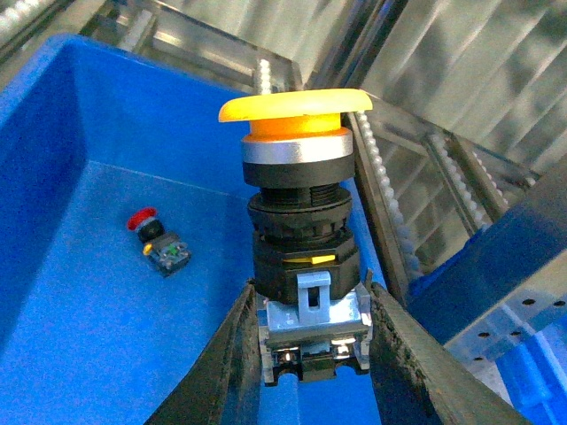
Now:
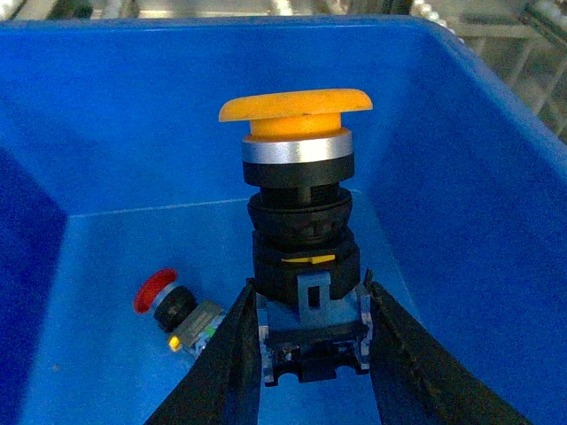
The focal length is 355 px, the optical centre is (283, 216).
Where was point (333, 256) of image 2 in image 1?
moved
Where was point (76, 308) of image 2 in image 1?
[81, 216]
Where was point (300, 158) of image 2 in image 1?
moved
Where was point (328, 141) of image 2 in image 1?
moved
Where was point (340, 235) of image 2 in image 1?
on the gripper
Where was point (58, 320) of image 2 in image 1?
[68, 220]
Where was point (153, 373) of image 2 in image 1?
[128, 264]
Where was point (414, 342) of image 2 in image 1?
on the gripper
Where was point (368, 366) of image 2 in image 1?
on the gripper
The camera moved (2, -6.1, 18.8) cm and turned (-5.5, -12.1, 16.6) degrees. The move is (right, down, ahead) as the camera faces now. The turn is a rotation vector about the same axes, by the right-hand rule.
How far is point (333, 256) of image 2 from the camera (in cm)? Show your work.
Match in image 1: it moved, so can't triangulate
Depth by eye: about 8.7 cm
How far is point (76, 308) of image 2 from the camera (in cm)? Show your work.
Match in image 1: (81, 216)
Lens distortion: small
Without the rotation = (81, 216) rotated by (5.5, 12.1, -16.6) degrees = (173, 226)
Parallax in x = 173 - 76 = 97 px
Pixels from centre = 173 - 283 = -110 px
Depth = (focal length * move right - pixels from centre * move ahead) / parallax = (355 * 2 - (-110) * 18.8) / 97 = (710 - (-2068)) / 97 = 2778 / 97 = 28.6 cm
